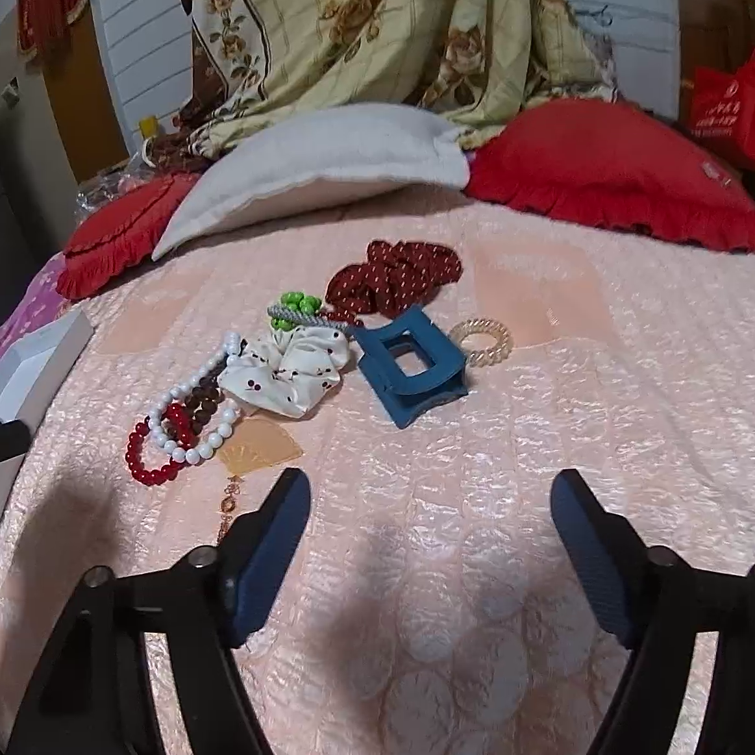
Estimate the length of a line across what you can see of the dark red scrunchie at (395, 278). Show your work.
True size ≈ 10.6 cm
Opposite edges: (328, 284), (462, 272)
Apparent size = √((462 - 328)² + (284 - 272)²) = 135 px
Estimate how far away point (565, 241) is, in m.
0.336
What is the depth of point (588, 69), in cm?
70.0
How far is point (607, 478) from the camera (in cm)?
17.8
